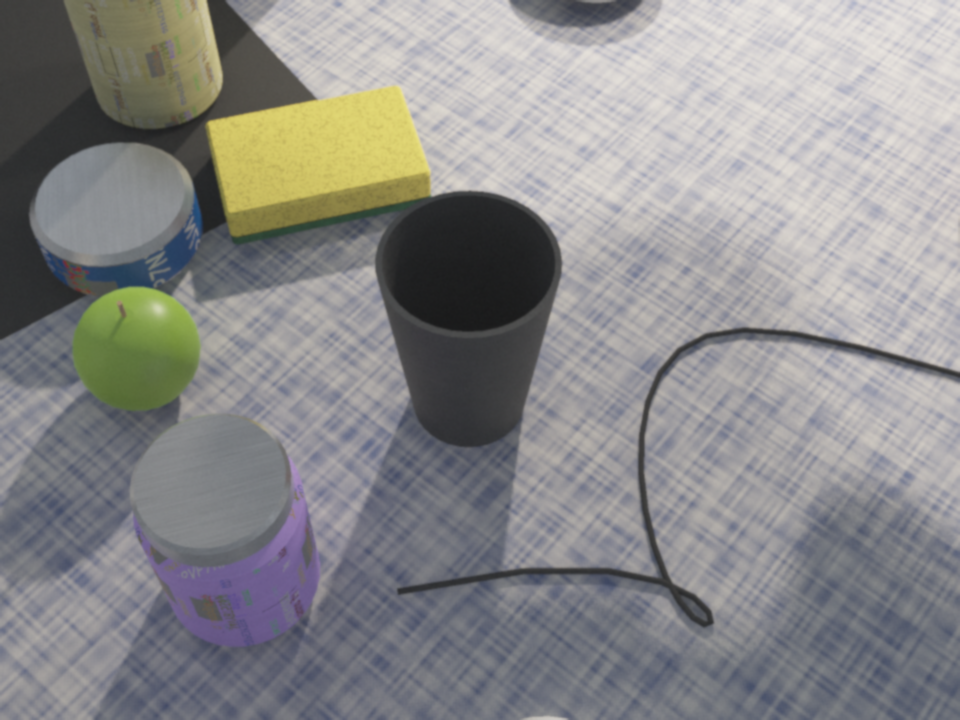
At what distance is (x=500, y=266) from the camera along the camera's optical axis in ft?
1.933

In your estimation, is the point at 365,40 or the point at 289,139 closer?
the point at 289,139

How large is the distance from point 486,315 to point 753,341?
143mm

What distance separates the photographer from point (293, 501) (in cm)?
51.0

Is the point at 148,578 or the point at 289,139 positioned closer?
the point at 148,578

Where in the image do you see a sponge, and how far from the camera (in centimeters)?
[318,164], 68.3 centimeters

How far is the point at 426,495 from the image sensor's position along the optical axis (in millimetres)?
601

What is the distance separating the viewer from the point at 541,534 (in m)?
0.590

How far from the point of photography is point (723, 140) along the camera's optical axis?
73.1 centimetres

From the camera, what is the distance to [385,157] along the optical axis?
27.02 inches

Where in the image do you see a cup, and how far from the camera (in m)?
(468, 288), 0.606 m

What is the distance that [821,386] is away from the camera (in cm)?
63.7

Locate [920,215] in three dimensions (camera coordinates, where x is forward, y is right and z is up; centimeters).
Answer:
(70.1, 24.6, 8.1)

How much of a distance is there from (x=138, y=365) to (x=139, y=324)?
0.064 ft

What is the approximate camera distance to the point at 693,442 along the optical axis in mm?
618

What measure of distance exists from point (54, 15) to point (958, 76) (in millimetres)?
559

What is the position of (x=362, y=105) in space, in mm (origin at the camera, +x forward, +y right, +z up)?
(708, -66, 143)

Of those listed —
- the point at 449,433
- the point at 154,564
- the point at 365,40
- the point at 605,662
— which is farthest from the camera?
the point at 365,40

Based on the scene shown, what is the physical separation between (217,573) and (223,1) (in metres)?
0.436
